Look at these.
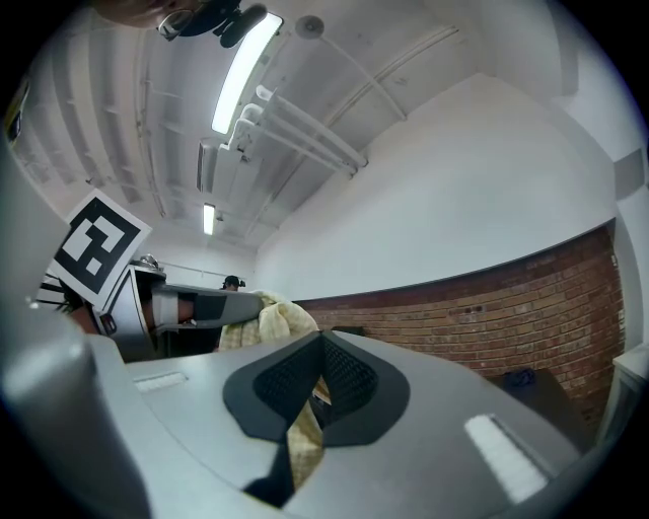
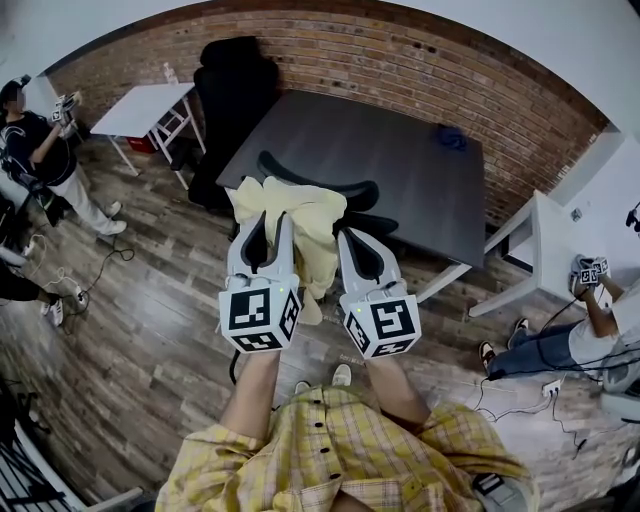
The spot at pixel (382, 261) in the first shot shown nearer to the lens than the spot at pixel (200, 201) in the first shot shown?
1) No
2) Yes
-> 2) Yes
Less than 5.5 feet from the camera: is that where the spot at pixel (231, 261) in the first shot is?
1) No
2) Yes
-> 1) No
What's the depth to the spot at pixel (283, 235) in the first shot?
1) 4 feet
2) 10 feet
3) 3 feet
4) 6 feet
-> 2) 10 feet
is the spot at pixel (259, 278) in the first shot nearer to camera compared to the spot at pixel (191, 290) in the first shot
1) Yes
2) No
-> 2) No
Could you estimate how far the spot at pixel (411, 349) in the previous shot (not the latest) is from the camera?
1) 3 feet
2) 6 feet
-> 1) 3 feet
